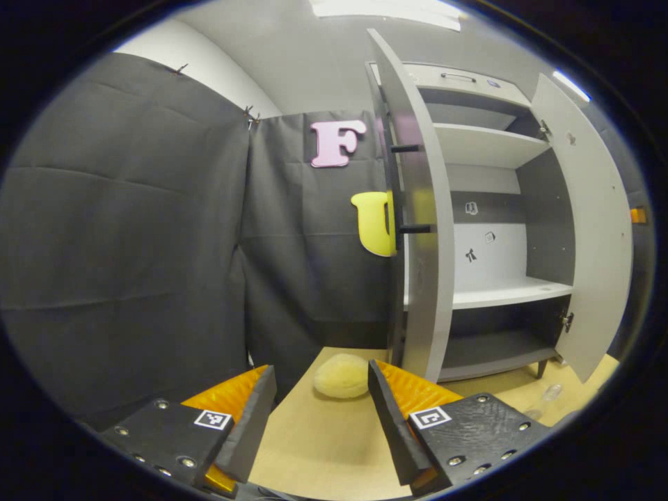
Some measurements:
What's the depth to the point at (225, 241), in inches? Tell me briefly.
39.1 inches, roughly.
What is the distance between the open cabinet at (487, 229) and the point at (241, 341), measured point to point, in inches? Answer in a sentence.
It comes to 48.8 inches.
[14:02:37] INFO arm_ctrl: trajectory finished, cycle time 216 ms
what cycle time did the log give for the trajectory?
the log gave a cycle time of 216 ms.
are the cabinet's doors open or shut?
they're open
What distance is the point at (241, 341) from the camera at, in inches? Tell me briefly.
About 38.7 inches from the camera.
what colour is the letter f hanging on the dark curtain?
pink
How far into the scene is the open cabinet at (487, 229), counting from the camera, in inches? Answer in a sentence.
It's 26.1 inches away.
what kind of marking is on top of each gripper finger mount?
a black and white square tag
